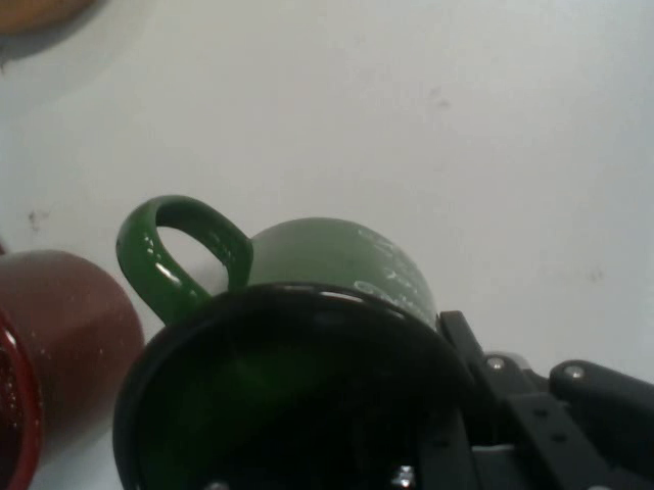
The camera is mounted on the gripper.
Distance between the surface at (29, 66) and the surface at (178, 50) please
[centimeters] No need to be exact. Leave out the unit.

7

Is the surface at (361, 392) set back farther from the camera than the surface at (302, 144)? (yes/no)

No

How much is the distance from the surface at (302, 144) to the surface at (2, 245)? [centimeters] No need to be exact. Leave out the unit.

14

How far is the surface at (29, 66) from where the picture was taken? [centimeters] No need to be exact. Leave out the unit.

27

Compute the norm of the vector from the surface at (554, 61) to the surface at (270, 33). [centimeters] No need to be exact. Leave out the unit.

12

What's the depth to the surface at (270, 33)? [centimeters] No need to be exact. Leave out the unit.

26

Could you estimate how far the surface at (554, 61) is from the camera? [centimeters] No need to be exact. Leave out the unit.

25

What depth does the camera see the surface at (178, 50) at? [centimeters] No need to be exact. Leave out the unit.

26

